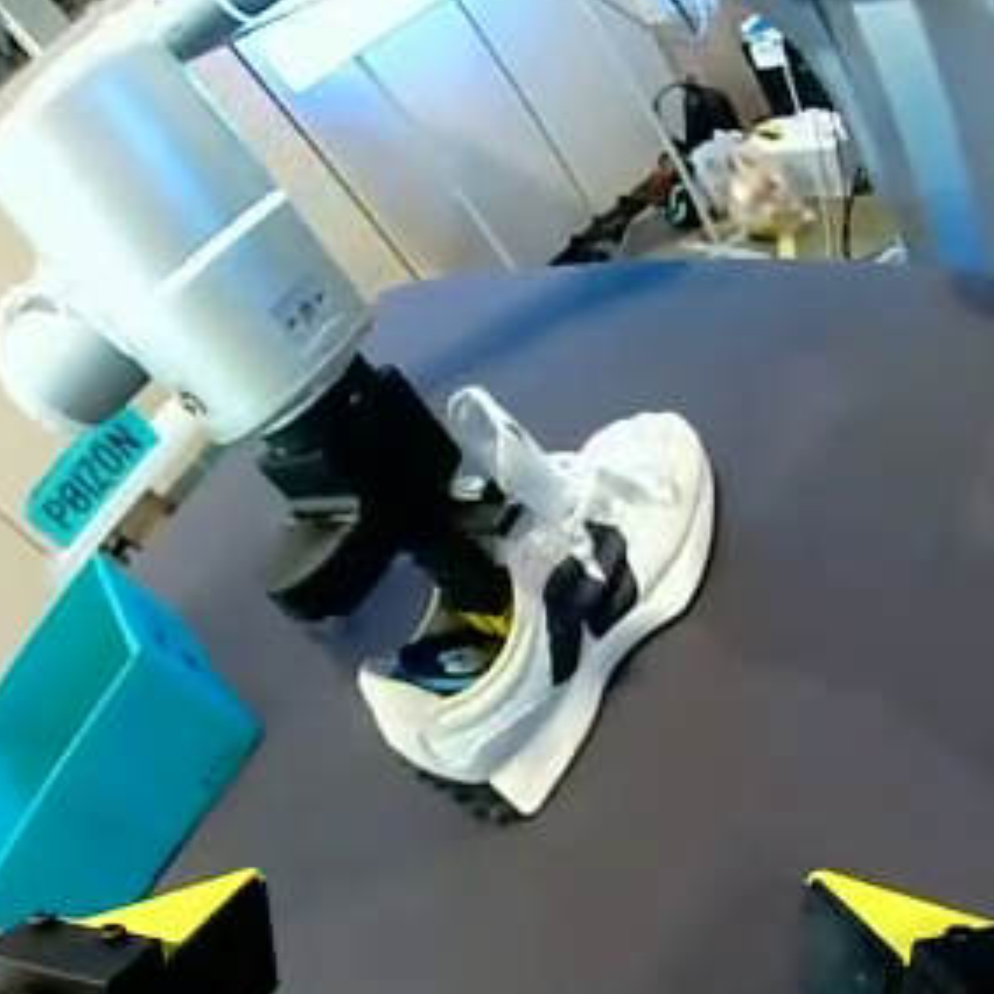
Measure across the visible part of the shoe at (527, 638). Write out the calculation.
Actual size ≈ 22.0 cm
Edges: (479, 786), (595, 434)
Apparent size = √((595 − 479)² + (786 − 434)²) = 371 px
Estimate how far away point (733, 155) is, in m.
2.160
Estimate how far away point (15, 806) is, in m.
0.667
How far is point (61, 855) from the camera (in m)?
0.501
